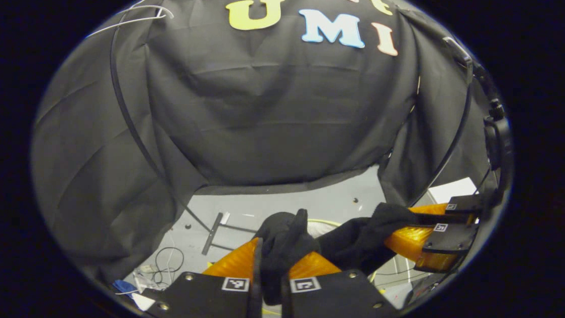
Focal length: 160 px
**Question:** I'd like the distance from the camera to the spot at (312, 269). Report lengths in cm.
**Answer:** 8.6 cm

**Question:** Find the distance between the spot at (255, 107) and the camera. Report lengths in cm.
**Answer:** 74.8 cm

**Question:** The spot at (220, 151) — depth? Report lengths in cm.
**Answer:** 90.0 cm

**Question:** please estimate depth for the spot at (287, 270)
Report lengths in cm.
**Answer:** 8.7 cm

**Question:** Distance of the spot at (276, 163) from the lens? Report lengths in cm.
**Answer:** 96.8 cm

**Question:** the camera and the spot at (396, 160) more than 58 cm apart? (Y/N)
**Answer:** Y

